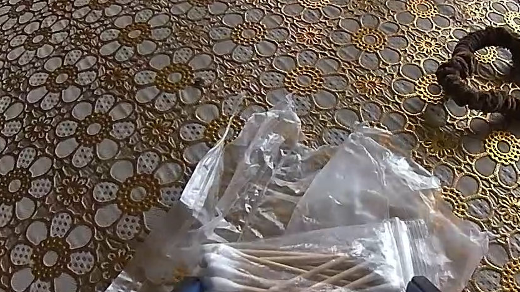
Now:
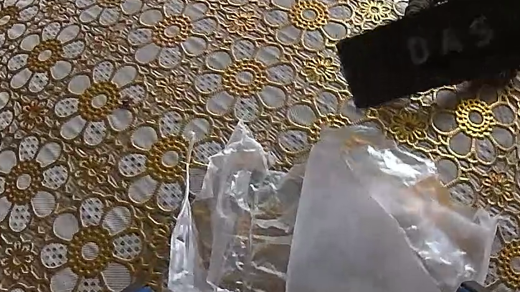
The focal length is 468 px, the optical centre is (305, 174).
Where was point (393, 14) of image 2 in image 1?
[443, 50]
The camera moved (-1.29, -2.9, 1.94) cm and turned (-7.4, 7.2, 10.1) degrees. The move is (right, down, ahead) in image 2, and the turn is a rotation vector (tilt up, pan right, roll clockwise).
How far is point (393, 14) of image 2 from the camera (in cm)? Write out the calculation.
Same point in image 1: (443, 50)
Lens distortion: too large to triangulate
Depth ≈ 21.0 cm
